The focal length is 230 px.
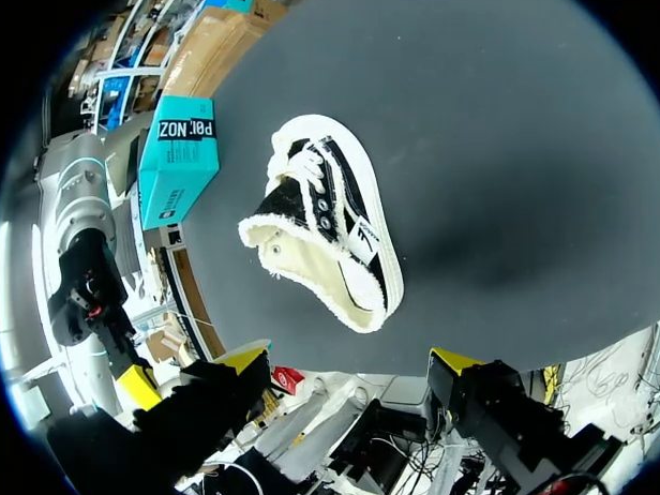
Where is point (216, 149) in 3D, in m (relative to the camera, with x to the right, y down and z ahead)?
(-0.257, -0.225, 0.429)

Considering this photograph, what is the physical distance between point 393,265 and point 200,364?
0.677 feet

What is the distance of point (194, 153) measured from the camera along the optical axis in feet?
1.26

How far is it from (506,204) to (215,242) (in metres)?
0.56

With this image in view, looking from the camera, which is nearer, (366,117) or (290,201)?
(290,201)

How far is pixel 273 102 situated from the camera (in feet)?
1.03

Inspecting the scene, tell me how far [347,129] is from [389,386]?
3.773 feet

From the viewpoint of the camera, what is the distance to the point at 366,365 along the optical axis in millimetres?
301

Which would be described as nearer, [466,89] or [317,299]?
[466,89]

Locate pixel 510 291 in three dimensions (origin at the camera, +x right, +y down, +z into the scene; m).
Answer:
(0.184, 0.042, 0.173)

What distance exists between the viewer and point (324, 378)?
162.2 centimetres

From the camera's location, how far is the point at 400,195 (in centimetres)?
23.0

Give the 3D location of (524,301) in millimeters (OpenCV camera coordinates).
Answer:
(200, 52, 163)

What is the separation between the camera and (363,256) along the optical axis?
0.678 feet

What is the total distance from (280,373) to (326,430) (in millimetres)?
828

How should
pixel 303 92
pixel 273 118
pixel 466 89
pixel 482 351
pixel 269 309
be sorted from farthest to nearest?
pixel 269 309
pixel 273 118
pixel 303 92
pixel 482 351
pixel 466 89

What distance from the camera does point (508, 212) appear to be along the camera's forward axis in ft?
0.54

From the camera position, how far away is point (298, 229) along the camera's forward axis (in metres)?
0.17

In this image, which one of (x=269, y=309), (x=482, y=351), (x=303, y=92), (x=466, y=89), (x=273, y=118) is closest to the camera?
(x=466, y=89)

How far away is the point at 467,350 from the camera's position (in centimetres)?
20.8

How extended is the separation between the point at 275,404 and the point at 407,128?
8.864 feet

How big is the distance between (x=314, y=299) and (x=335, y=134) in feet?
0.76

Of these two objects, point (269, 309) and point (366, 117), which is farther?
point (269, 309)
